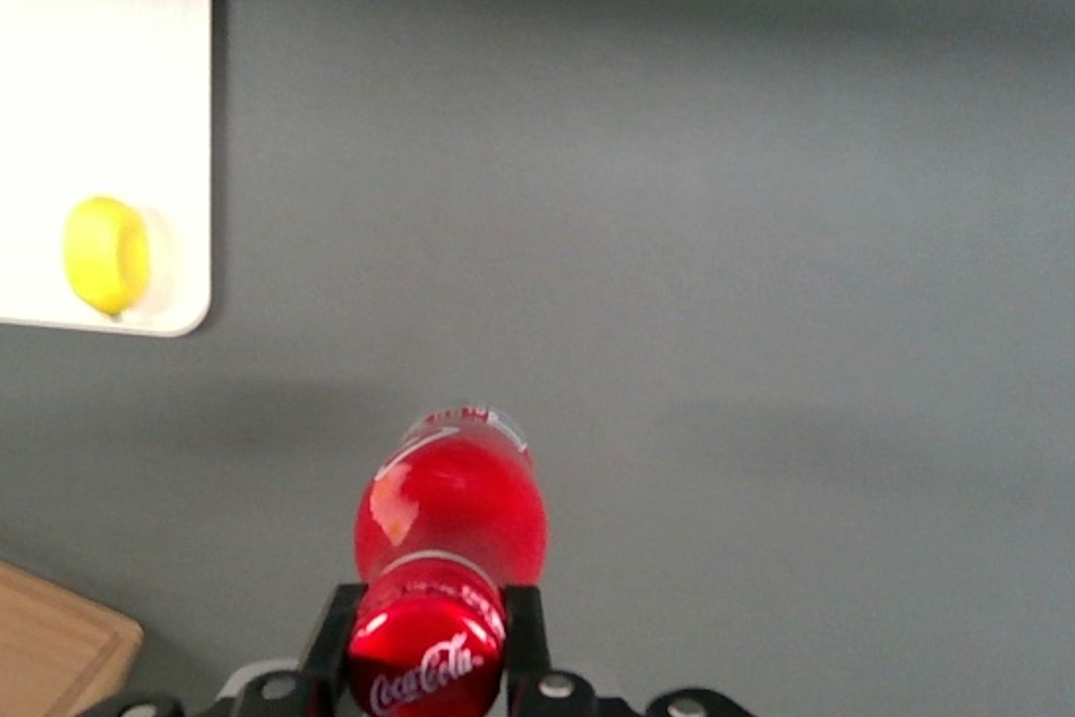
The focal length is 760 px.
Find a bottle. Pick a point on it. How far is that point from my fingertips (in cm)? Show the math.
Where the fingertips would meet: at (426, 628), depth ≈ 15.5 cm
Bottle: at (449, 519), depth ≈ 17.0 cm
Forward = object depth - fingertip depth = 17.0 - 15.5 = 1.5 cm
Right of the fingertips ≈ 0.4 cm
Down from the fingertips ≈ -1.9 cm
Straight-line distance = sqrt(forward^2 + right^2 + down^2) = sqrt(1.5^2 + 0.4^2 + (-1.9)^2) = 2.5 cm
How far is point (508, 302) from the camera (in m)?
0.56
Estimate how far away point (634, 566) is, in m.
0.62
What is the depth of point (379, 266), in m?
0.55
